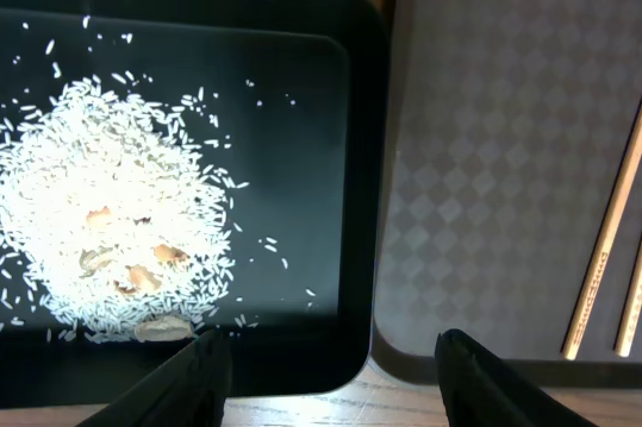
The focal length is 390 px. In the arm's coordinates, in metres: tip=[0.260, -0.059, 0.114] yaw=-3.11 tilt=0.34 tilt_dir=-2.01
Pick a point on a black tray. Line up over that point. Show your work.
Black tray: at (305, 45)
Going straight down, the gripper lands at: (294, 241)
Error right in the image ≈ 0.006 m
Error up in the image ≈ 0.102 m
Image right, in the arm's axes = (cos(yaw), sin(yaw)) = (cos(-3.11), sin(-3.11)) = (-1.000, -0.032)
Image up, in the arm's axes = (-sin(yaw), cos(yaw)) = (0.032, -1.000)
Move = error right · image right + error up · image up = 0.006 · (-1.000, -0.032) + 0.102 · (0.032, -1.000) = (-0.003, -0.102) m
New position = tip + move = (0.260, -0.059) + (-0.003, -0.102) = (0.257, -0.161) m
Distance to move = √((-0.003)² + (-0.102)²) = 0.102 m
Lined up before moving (within 0.02 m)? 0.102 ≥ 0.02, so no
